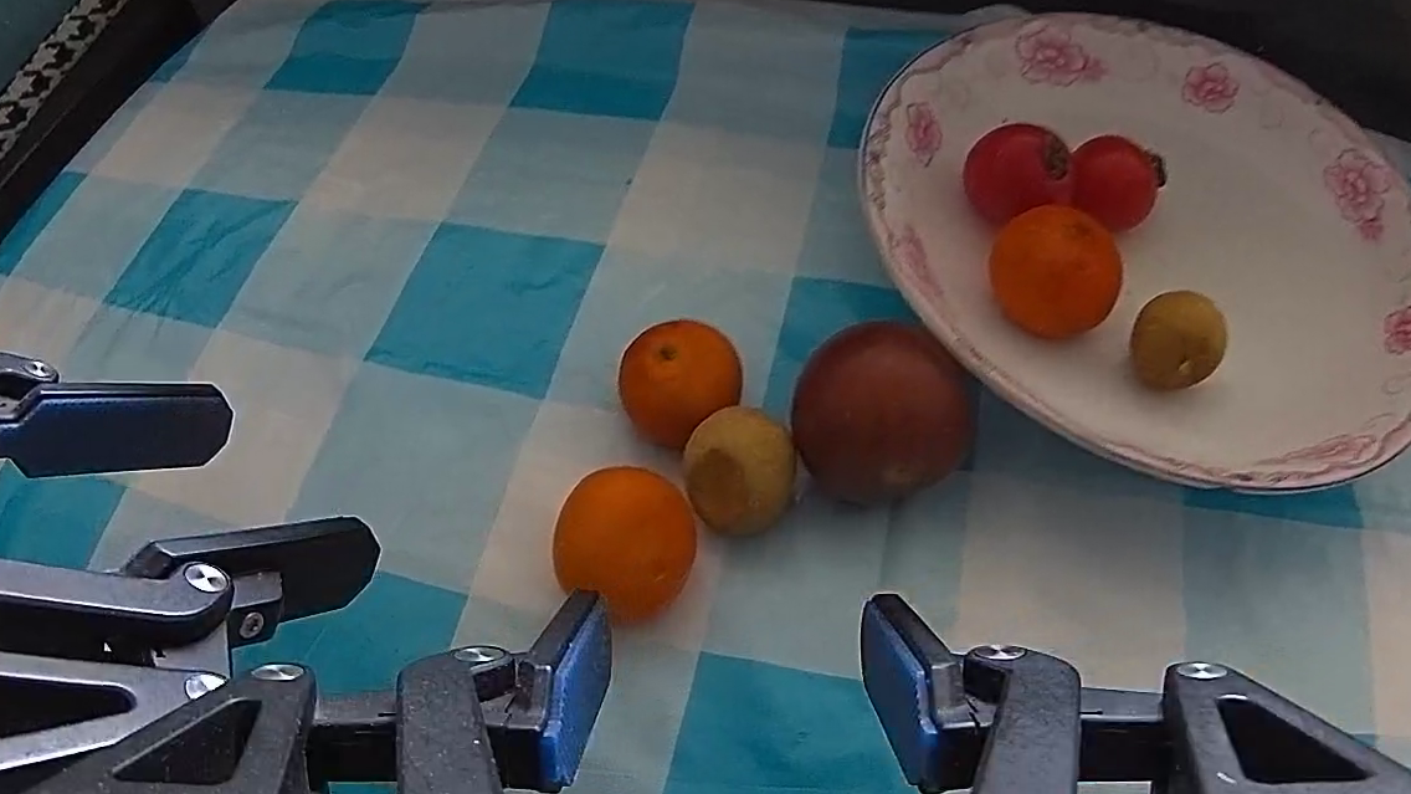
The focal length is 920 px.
Say right or left: which way should the small orange located at x=1052, y=262 move to be centred horizontally in this photo?
Answer: Left
Direction check: does moving the small orange located at x=1052, y=262 to the plate located at x=1281, y=211 mean going left or right in the image?
Answer: Right
is the brown fruit located at x=880, y=403 too wide for a gripper opening of 2 cm? Write 1 for yes and 0 for no.
Answer: 1
Taking the plate located at x=1281, y=211 as the reference point, is the brown fruit located at x=880, y=403 to the right or to the left in the picture?
Answer: Left
Moving the plate located at x=1281, y=211 toward the brown fruit located at x=880, y=403: up or down, as seen in the picture?
Answer: Down
